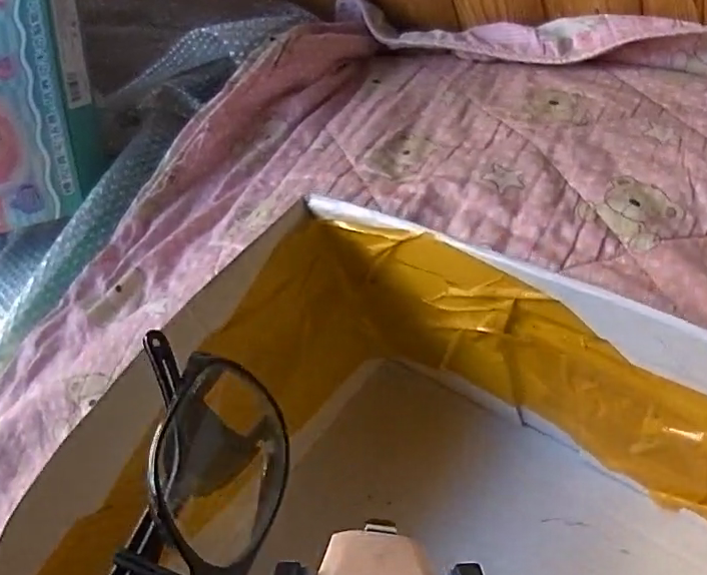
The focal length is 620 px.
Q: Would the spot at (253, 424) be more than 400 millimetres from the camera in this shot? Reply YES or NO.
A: NO
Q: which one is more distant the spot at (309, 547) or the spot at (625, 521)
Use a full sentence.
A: As for the spot at (309, 547) and the spot at (625, 521), the farther away is the spot at (309, 547).
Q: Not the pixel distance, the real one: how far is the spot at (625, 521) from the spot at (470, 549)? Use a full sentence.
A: A string stretched from the spot at (625, 521) to the spot at (470, 549) would measure 72 millimetres.
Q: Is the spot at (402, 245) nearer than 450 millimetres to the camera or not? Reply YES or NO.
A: YES
